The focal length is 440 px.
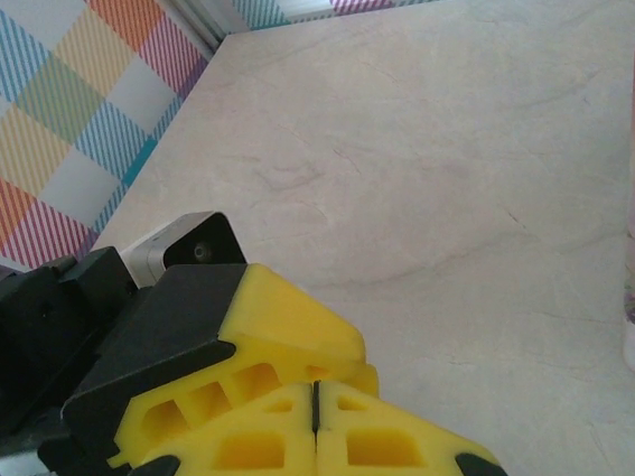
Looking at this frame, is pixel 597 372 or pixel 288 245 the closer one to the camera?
pixel 597 372

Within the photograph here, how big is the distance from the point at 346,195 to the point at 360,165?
35mm

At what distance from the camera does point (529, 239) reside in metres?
0.312

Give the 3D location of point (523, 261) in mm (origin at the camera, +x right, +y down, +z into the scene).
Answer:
(143, 16, 306)

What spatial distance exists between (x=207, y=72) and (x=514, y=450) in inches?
25.10

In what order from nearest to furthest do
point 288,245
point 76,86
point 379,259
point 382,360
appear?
1. point 382,360
2. point 379,259
3. point 288,245
4. point 76,86

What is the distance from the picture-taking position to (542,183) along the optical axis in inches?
12.86

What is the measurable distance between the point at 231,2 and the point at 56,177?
36.5cm

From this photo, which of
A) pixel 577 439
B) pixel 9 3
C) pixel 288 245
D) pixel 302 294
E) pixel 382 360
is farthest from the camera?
pixel 9 3

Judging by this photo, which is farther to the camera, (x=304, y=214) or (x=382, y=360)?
(x=304, y=214)

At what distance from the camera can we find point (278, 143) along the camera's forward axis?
50.4cm

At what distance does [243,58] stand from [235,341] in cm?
62.1

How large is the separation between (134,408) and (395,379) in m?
0.243

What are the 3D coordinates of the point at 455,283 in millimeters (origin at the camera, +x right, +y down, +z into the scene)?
(100, 34, 322)

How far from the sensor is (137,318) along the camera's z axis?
116 mm

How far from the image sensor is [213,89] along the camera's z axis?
0.643 meters

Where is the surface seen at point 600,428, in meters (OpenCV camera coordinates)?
(0.156, 0.105, 0.242)

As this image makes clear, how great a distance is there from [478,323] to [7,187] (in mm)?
587

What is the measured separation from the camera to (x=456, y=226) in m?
0.344

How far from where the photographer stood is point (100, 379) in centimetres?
9.5

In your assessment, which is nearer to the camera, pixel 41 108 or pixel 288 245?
pixel 288 245

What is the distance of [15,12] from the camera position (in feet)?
1.757

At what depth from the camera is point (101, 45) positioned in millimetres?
622
